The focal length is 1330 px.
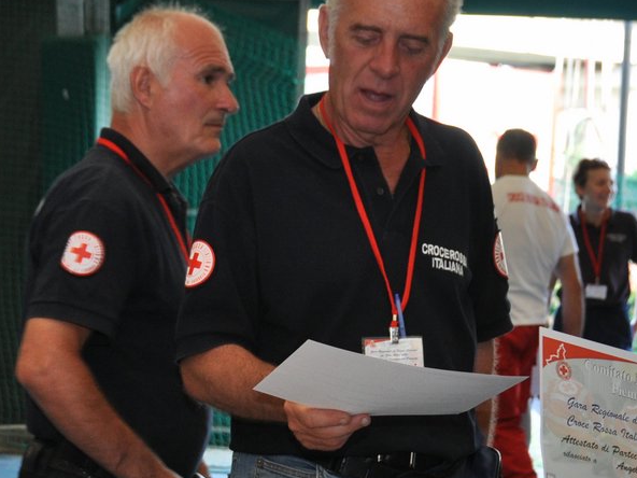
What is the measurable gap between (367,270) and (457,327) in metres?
0.21

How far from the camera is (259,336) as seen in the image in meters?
2.06

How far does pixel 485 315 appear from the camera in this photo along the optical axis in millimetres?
2355

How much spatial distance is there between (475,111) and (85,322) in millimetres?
11420

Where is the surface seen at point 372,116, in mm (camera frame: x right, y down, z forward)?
(82, -186, 2082)

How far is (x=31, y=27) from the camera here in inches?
339

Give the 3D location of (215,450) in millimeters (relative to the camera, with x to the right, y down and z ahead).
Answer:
(-663, 1360, 8439)

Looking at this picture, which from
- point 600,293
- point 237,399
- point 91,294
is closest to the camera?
point 237,399

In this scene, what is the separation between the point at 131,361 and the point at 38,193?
629cm

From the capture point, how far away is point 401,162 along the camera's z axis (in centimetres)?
218

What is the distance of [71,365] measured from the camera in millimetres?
2245

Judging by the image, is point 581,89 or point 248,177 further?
point 581,89

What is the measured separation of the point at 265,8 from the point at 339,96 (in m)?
6.89

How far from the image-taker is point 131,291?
2.38 metres

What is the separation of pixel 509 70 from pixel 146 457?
11528mm

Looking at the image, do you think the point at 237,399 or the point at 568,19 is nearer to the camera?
the point at 237,399

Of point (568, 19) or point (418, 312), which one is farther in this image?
point (568, 19)

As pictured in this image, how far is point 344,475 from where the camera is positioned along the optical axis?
195cm

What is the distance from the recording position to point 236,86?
8.57 m

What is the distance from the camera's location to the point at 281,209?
2.04m

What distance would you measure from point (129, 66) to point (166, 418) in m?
0.72

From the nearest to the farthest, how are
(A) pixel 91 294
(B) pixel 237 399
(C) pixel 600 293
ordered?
(B) pixel 237 399, (A) pixel 91 294, (C) pixel 600 293

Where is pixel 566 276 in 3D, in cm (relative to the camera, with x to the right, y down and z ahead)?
(127, 20, 688)
